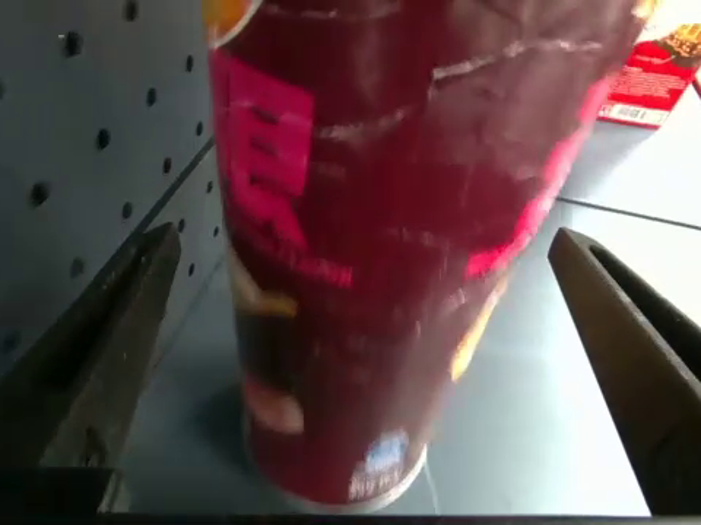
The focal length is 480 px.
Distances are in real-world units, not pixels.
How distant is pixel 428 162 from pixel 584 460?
0.15 m

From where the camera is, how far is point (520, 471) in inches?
6.47

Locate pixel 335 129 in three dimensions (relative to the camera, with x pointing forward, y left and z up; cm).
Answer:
(7.0, 0.2, 1.9)

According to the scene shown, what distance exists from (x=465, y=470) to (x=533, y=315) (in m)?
0.08

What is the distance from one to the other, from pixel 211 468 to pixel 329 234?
0.360 feet

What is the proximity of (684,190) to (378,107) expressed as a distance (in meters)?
0.31

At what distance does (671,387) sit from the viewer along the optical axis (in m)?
0.08

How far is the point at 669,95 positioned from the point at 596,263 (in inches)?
11.98

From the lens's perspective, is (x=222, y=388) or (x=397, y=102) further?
(x=222, y=388)

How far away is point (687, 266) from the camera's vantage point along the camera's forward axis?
25.3 centimetres

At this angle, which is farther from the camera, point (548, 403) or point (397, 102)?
point (548, 403)

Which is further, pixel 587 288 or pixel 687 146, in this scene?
pixel 687 146

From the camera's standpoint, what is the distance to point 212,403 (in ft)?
0.55

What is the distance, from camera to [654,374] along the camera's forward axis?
0.09 m

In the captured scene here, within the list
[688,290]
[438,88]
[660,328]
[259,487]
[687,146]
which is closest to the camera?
[438,88]

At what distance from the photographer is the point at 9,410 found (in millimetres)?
67

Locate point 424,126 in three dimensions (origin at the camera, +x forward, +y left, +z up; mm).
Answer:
(68, -10, 19)

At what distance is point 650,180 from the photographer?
12.32 inches

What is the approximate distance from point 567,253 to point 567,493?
3.66 inches

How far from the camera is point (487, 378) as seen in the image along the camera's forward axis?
0.19 meters

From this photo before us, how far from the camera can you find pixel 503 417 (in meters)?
0.18

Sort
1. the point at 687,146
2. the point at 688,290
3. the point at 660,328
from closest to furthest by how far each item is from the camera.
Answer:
the point at 660,328 < the point at 688,290 < the point at 687,146

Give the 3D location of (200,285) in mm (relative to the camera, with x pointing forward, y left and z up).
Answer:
(202, 64, -10)
